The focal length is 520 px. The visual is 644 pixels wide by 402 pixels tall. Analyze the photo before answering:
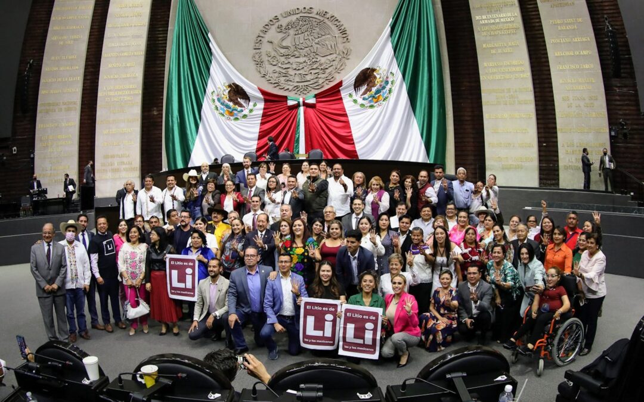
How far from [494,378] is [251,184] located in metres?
5.71

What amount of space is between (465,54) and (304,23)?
15.1ft

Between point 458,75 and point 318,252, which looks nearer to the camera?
point 318,252

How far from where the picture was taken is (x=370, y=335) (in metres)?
5.55

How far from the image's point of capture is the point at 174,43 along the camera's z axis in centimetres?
1465

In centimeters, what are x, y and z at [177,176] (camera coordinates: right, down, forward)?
(-297, -50, 1083)

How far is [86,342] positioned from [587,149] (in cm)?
1211

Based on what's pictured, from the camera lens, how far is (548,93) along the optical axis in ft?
45.2

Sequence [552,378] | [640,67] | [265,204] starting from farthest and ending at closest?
[640,67] → [265,204] → [552,378]

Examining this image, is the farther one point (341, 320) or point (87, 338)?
point (87, 338)

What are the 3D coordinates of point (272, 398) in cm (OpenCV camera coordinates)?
(-27, 107, 286)

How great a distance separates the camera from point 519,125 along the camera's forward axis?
45.4 ft

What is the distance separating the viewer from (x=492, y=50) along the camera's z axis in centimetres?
1403

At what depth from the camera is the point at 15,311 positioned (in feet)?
25.9

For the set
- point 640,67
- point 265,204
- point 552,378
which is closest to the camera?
point 552,378

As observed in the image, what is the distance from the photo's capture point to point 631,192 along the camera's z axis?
13.1 metres

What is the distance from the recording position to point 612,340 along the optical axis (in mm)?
6199

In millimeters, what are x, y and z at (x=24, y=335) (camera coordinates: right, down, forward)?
(-3893, 1757, 6871)

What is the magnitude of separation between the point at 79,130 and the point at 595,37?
47.3 feet

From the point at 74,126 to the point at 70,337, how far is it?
1028 cm

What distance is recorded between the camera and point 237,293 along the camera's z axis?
20.0ft

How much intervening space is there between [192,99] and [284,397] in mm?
12757

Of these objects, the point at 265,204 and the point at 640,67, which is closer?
the point at 265,204
